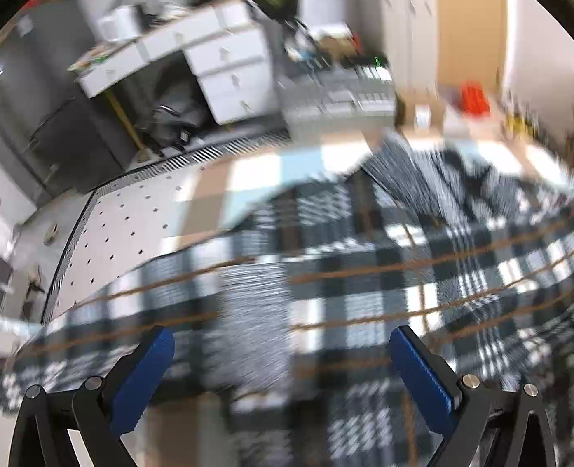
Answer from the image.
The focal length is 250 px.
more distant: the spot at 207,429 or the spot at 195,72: The spot at 195,72.
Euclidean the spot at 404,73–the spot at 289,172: 105 cm.
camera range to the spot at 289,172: 31 cm.
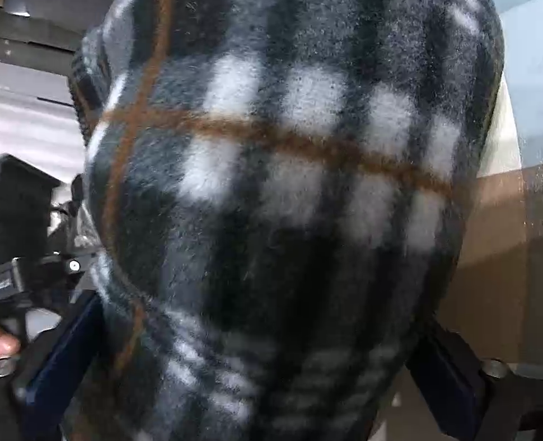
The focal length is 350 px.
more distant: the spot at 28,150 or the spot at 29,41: The spot at 28,150.
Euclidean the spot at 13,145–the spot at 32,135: 19 cm.
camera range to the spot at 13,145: 230 cm.
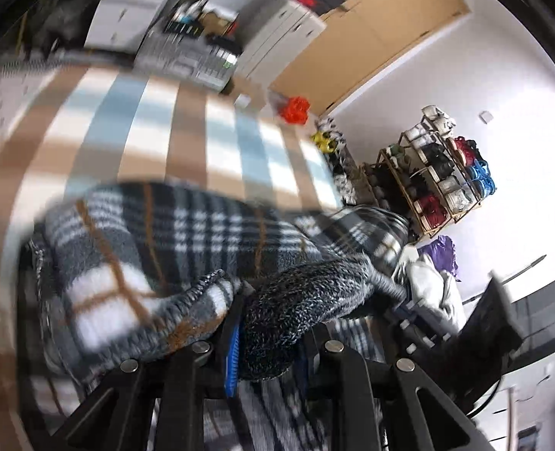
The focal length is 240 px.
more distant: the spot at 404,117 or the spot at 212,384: The spot at 404,117.
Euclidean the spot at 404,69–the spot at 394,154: 96 cm.
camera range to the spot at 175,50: 69 cm.
